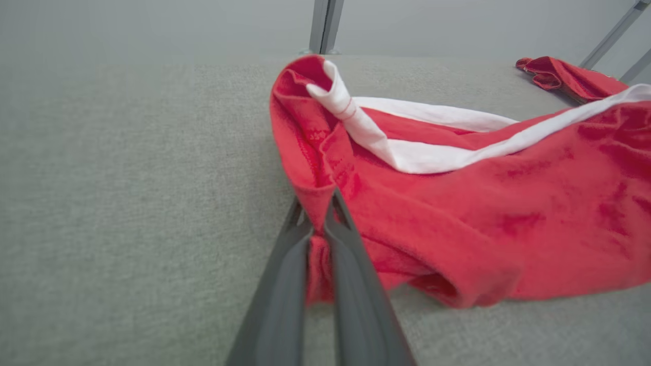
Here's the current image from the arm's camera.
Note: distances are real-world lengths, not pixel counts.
Question: How far apart, point to point, are point <106, 312> and point <428, 353>? Reply in plain English.
Answer: Close to 0.140 m.

Question: How far does point <106, 312> lie from the point of view of this shot? Reply in plain English.
Answer: I'd say 0.101 m.

Question: Please tell me whether point <84, 224> or point <431, 44> is farther from the camera. Reply in plain English.
Answer: That's point <431, 44>.

Question: How far back from the lens is point <226, 301>? Reply in plain English.
Answer: Approximately 0.111 m.

Question: What's the distance from my viewpoint to point <428, 353>? Reply in plain English.
Answer: 0.114 m.

Question: camera to point <445, 116> distance pls
Reply in plain English.
Answer: The camera is 0.184 m from point <445, 116>.

